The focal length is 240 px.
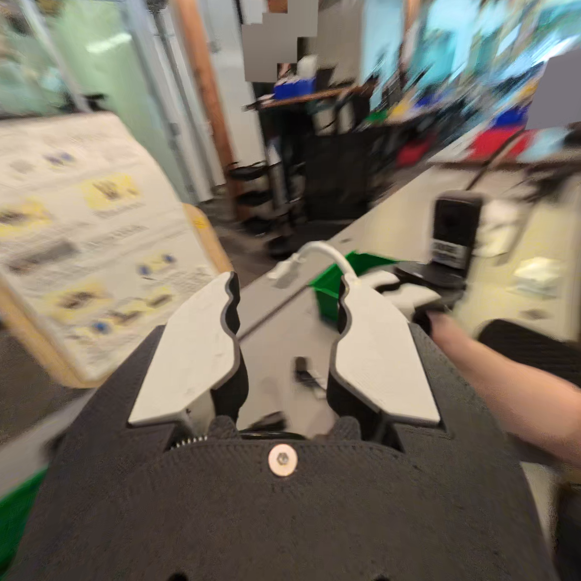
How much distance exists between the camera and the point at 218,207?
3949mm

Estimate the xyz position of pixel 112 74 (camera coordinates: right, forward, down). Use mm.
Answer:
(-2510, 3430, -3042)

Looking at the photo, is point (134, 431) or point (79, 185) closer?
point (134, 431)

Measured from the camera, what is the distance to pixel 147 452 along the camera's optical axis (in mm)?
55

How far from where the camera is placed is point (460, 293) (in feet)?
0.781

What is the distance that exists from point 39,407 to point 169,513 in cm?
204.9

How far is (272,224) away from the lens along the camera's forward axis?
2835 millimetres

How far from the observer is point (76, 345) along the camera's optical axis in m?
0.392

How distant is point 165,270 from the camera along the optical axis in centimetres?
47.4

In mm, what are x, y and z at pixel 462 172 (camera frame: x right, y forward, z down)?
(1061, 1504, -727)

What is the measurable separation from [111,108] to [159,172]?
480.7cm

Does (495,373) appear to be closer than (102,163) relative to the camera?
Yes

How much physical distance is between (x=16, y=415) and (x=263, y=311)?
172.6 cm

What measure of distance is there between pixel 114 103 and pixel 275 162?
3.073m

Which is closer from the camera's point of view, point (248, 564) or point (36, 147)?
point (248, 564)

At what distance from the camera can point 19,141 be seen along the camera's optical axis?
15.29 inches

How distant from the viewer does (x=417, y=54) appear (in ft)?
15.963

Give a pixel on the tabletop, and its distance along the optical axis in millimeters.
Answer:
(280, 330), 639 millimeters
